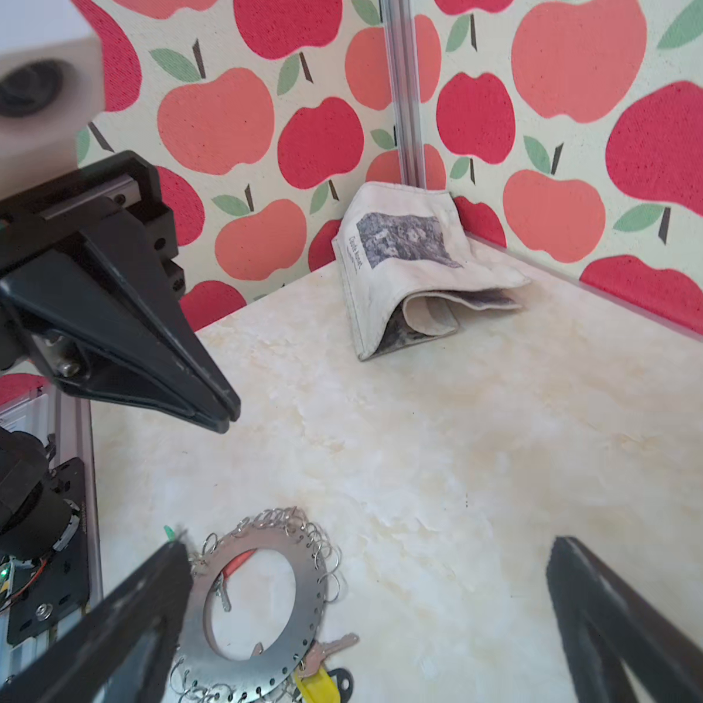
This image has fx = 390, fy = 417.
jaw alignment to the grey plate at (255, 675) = 92mm left, 293mm down
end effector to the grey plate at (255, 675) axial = 111mm
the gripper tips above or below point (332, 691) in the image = above
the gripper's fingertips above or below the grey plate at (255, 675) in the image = above
